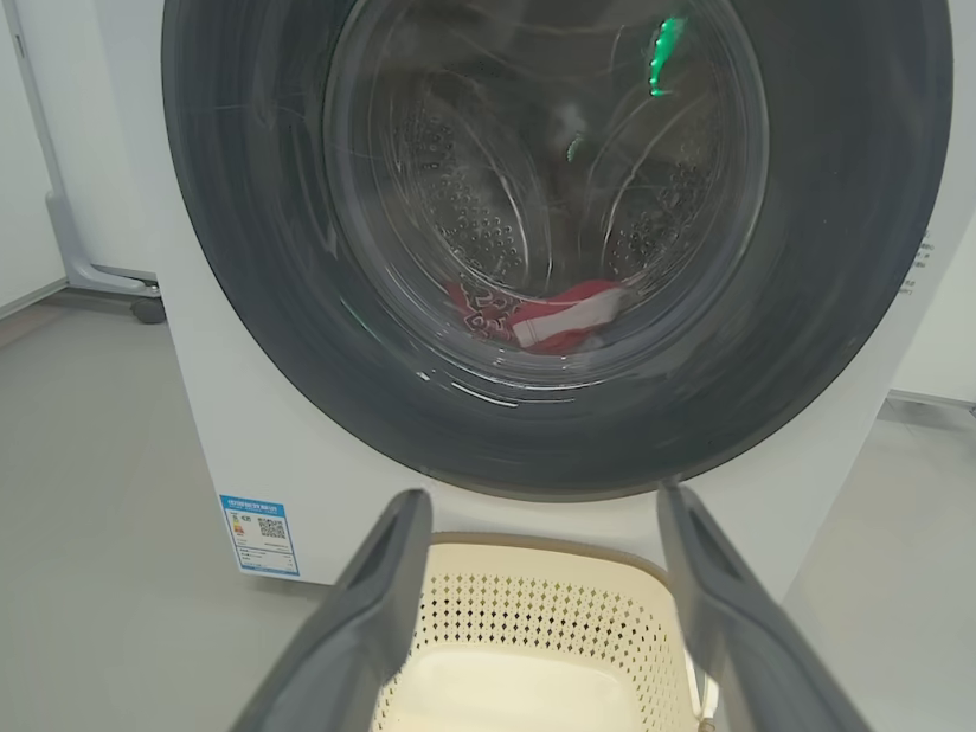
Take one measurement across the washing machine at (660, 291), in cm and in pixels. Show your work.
Real size ≈ 48.5 cm
Opposite edges: (164, 291), (929, 291)
Apparent size = 929 − 164 = 765 px
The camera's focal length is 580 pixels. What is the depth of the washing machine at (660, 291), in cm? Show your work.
Depth = focal length × real size ÷ apparent size = 580 × 48.5 ÷ 765 = 36.8 cm
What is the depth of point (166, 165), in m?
0.34
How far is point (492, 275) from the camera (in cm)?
38.1
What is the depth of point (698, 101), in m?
0.30
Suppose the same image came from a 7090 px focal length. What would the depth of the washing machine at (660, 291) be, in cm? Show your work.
Depth = focal length × real size ÷ apparent size = 7090 × 48.5 ÷ 765 = 449.5 cm
